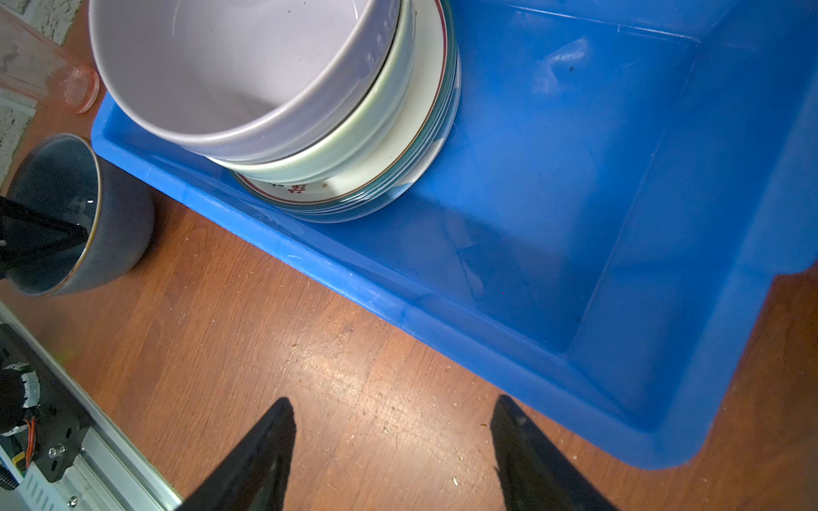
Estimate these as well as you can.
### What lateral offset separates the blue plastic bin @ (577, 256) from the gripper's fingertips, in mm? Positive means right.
126

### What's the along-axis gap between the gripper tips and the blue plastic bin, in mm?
106

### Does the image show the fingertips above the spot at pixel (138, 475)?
yes

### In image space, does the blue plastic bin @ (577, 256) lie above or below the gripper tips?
above

